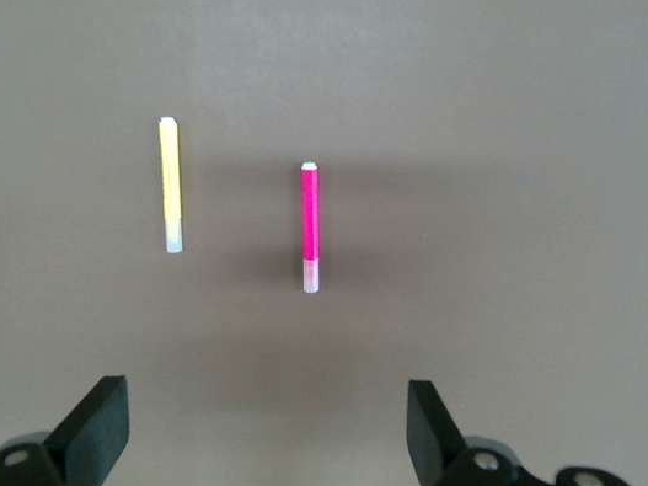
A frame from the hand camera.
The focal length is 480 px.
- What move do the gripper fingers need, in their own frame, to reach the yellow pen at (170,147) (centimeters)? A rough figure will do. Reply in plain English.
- 11cm to the left, 9cm up and 31cm forward to get there.
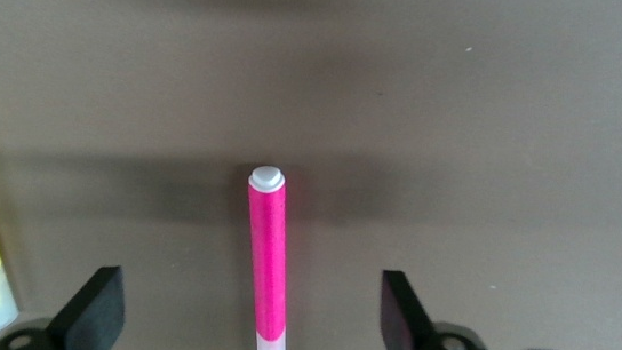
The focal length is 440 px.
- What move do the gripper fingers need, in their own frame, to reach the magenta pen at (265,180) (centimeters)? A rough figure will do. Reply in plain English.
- 0cm to the right, 3cm up and 3cm forward to get there.
